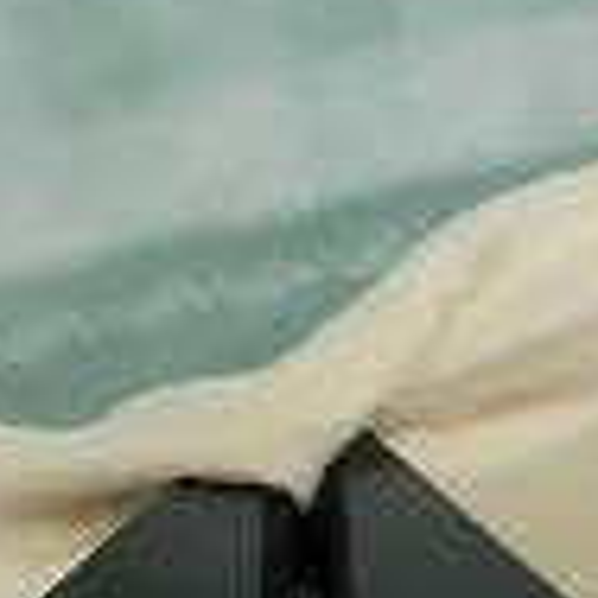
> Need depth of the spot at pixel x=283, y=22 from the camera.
Looks like 0.445 metres.
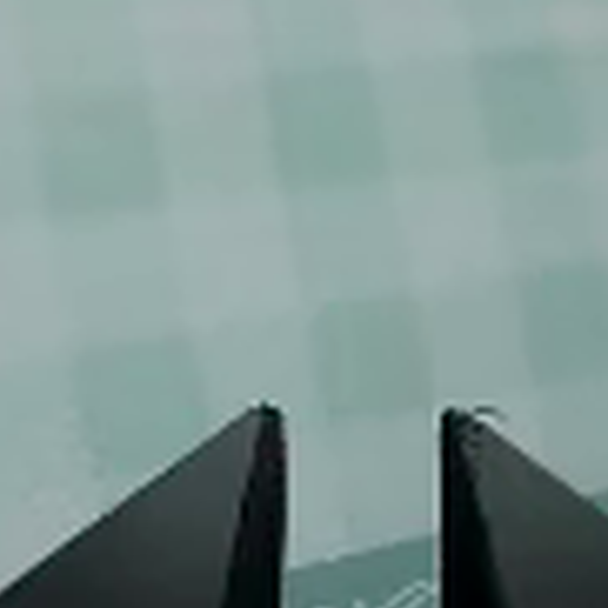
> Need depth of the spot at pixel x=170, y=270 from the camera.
Looks like 0.497 metres.
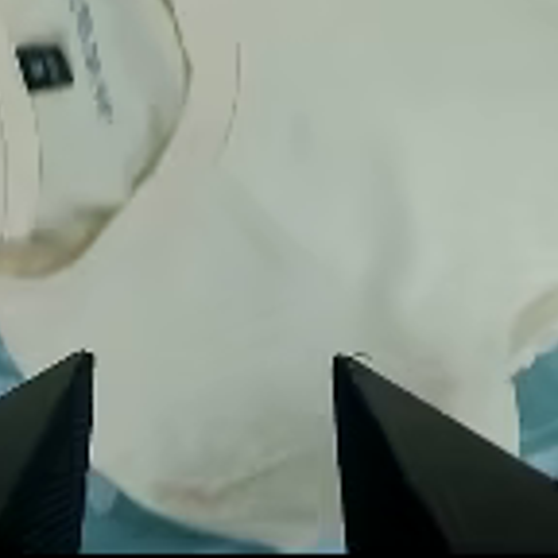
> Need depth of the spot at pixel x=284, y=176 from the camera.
Looks like 0.381 metres.
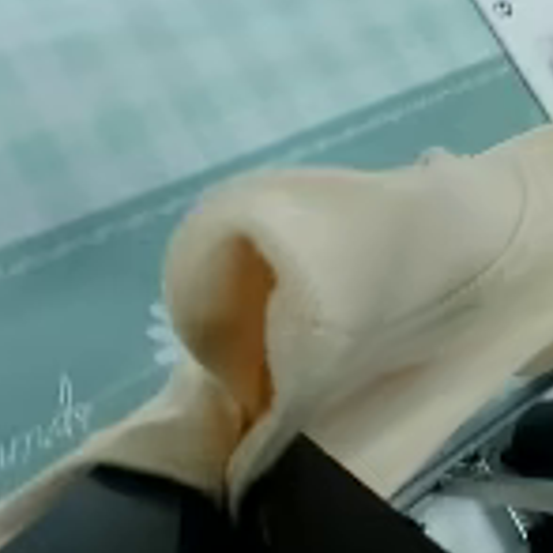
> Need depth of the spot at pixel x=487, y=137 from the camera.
Looks like 0.909 metres.
